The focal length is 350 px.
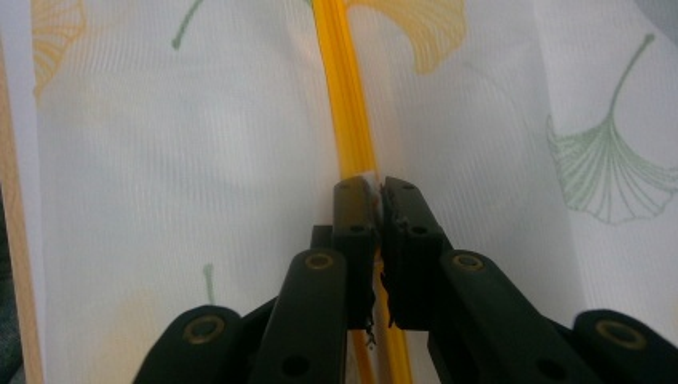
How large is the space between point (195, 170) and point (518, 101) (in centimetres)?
11.3

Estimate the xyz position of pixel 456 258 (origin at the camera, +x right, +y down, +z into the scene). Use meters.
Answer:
(0.025, 0.014, 0.072)

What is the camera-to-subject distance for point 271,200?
0.325ft

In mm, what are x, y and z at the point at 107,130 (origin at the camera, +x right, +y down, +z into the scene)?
(-79, -21, 119)

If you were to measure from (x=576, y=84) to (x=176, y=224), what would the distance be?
0.472 feet

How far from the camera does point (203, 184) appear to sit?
97 millimetres

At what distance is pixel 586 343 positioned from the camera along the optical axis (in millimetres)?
56

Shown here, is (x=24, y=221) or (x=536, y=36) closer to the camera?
(x=24, y=221)

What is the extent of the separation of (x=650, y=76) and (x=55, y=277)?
20.5cm

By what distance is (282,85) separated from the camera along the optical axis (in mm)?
102

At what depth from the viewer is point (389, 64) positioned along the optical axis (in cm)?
10.9

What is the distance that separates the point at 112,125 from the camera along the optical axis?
0.119 metres

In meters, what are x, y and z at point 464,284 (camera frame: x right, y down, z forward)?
(0.023, 0.017, 0.064)

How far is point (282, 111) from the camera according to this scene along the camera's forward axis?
10.2 centimetres

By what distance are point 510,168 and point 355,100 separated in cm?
6.5

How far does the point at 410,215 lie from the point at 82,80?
119 mm

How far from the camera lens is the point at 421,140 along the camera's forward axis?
11.0cm

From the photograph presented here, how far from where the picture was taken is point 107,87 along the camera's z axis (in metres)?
0.119

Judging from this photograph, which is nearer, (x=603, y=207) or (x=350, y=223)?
(x=350, y=223)

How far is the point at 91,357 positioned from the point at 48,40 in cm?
10.3
